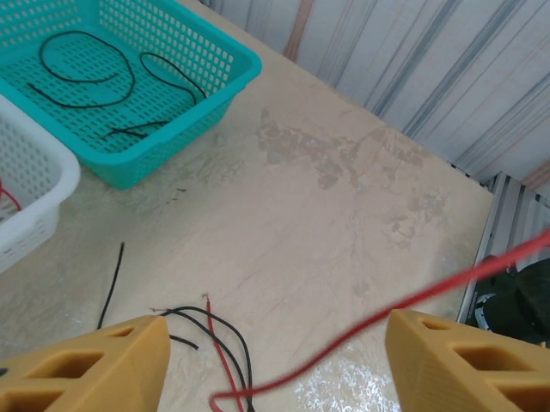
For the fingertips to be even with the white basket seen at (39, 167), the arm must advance 22.7 centimetres.
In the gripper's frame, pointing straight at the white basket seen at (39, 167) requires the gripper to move down.
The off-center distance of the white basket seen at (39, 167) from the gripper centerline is 22.4 centimetres left.
